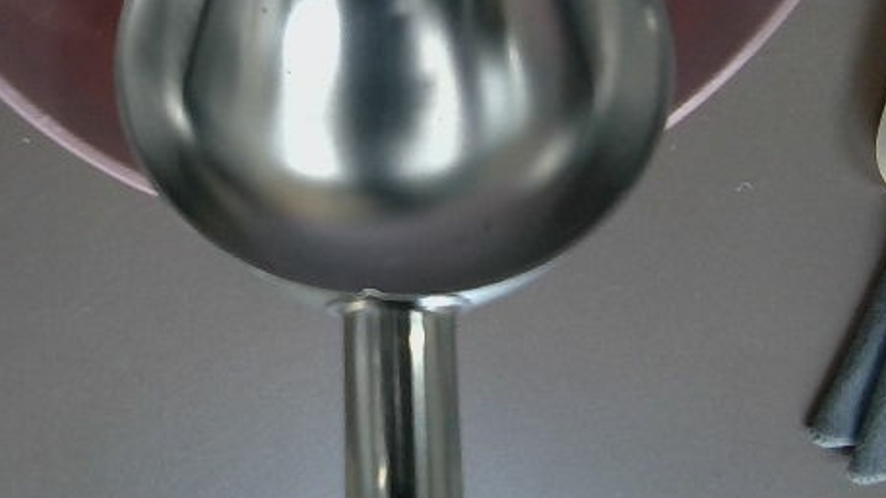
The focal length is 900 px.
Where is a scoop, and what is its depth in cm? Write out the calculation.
Position in the image: (396, 101)
Opposite edges: (169, 202), (643, 165)
Span in the image = sqrt((643 - 169)^2 + (202 - 165)^2) = 475 px
Physical span: about 8.1 cm
Depth = focal length * physical span / span in the image = 900 * 8.1 / 475 = 15.3 cm
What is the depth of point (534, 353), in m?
0.336
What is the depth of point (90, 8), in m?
0.216
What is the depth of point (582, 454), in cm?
36.1
